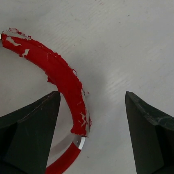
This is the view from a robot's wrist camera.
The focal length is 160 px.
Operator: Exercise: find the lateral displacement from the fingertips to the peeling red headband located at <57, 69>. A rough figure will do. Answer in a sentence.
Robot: The left/right displacement of the peeling red headband located at <57, 69> relative to the tool tip is 3 cm left.
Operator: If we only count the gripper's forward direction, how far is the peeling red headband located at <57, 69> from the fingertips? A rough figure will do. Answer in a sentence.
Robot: Along the gripper's pointing direction, the peeling red headband located at <57, 69> lies ahead of the fingertips by 2 cm.
